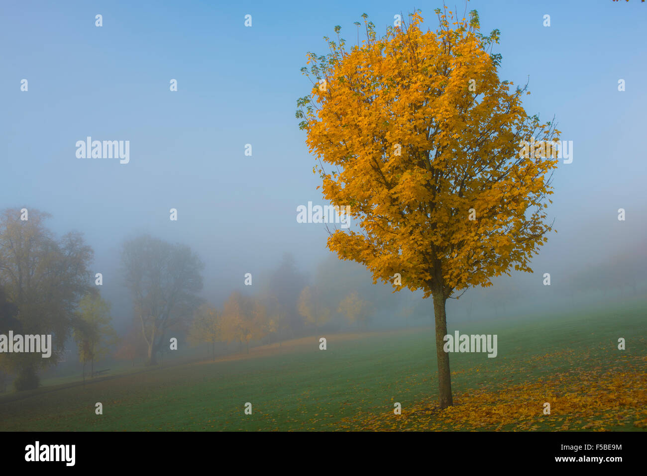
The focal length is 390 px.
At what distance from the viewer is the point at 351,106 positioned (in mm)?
13492

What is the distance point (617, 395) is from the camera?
11.1 metres

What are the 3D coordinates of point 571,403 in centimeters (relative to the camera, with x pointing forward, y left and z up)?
(1122, -710, -474)

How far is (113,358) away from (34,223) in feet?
126

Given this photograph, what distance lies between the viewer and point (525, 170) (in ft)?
39.8

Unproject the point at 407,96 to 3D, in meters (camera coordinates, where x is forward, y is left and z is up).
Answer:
(12.41, -2.66, 4.48)

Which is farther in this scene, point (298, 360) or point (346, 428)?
point (298, 360)

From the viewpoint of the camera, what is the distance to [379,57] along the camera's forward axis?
45.2 feet

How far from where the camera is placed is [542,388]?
47.8 feet

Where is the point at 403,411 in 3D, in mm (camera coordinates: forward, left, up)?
(14180, -2895, -6295)

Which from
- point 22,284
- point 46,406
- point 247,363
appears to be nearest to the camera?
point 46,406

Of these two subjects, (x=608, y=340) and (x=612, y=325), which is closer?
(x=608, y=340)

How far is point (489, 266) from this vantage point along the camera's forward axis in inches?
493

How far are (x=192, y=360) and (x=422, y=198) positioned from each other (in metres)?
61.1

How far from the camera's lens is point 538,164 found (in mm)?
12125

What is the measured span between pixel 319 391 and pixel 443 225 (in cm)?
1472

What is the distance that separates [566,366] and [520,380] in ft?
11.4

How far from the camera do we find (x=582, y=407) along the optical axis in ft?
34.8

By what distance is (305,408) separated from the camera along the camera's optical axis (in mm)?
18188

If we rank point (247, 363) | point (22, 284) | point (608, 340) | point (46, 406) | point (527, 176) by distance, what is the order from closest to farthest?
point (527, 176), point (608, 340), point (46, 406), point (22, 284), point (247, 363)

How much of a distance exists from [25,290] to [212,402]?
27.4 metres

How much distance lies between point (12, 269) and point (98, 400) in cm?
1813
